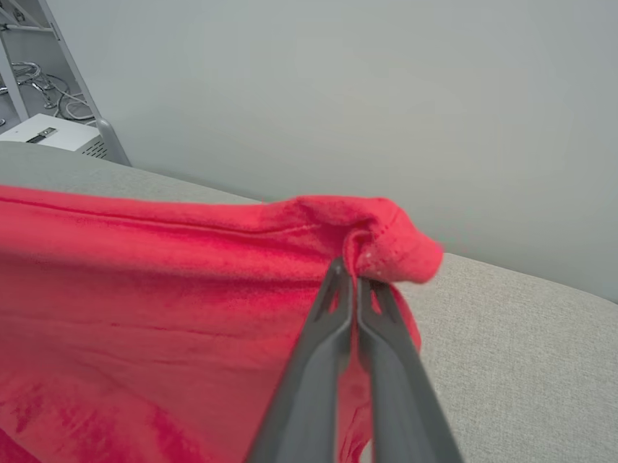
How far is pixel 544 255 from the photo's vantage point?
553 millimetres

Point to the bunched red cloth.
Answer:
(379, 243)

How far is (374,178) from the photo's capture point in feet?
2.04

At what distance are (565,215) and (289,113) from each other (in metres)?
0.47

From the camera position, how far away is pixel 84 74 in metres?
0.81

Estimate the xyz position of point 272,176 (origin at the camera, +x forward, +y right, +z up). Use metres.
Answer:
(0.746, -0.075, 0.113)

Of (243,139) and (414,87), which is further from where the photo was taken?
(243,139)

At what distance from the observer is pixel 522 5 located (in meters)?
0.36

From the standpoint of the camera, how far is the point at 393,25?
437mm

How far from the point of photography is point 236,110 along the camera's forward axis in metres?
0.67

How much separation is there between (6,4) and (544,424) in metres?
3.37

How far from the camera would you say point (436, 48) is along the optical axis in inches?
16.91

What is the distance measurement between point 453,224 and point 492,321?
268mm

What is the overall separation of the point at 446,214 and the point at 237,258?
0.54 m

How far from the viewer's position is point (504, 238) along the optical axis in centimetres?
56.9

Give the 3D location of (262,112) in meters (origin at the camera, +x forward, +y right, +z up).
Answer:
(0.639, -0.082, 0.211)

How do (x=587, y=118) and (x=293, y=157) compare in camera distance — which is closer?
(x=587, y=118)

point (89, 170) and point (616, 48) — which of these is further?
point (89, 170)
